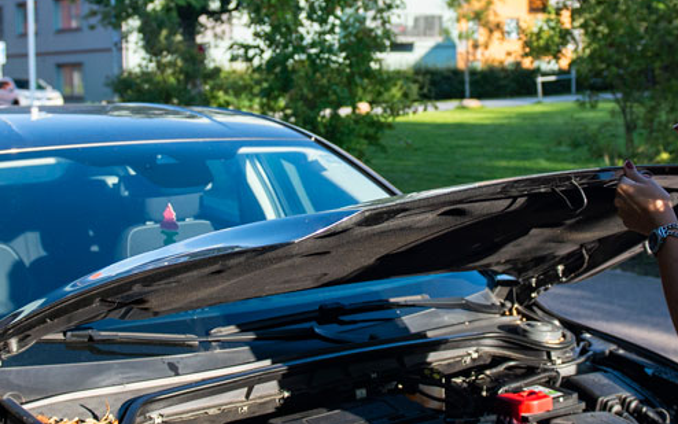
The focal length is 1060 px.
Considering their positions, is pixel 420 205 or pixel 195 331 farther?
pixel 195 331

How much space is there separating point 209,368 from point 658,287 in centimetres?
602

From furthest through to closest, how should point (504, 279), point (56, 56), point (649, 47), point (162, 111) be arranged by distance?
1. point (56, 56)
2. point (649, 47)
3. point (162, 111)
4. point (504, 279)

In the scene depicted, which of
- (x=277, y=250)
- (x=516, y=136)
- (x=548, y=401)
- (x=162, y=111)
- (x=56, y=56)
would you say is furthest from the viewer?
(x=56, y=56)

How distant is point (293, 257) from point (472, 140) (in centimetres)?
1906

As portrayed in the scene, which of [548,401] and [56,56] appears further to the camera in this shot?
[56,56]

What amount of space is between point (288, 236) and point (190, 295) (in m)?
0.38

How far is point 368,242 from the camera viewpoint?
2.47m

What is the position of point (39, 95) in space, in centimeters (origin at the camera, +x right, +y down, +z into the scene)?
(-909, -356, 3233)

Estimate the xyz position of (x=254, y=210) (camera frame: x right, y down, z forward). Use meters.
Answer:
(-0.30, -0.01, 3.82)

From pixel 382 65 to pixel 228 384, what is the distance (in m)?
8.94

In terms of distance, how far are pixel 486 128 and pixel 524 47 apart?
13855 millimetres

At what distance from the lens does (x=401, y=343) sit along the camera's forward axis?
305cm

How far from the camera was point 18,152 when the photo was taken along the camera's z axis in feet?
11.6

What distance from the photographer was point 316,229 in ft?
7.25

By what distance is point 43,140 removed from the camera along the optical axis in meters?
3.65

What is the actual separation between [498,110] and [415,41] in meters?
16.3

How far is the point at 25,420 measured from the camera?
7.98 feet

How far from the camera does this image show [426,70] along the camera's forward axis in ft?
141

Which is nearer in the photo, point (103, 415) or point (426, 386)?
point (103, 415)

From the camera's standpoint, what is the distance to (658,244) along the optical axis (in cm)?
204

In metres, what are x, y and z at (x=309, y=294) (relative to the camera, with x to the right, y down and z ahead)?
(-0.09, 0.25, 3.25)

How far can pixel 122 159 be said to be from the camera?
366cm
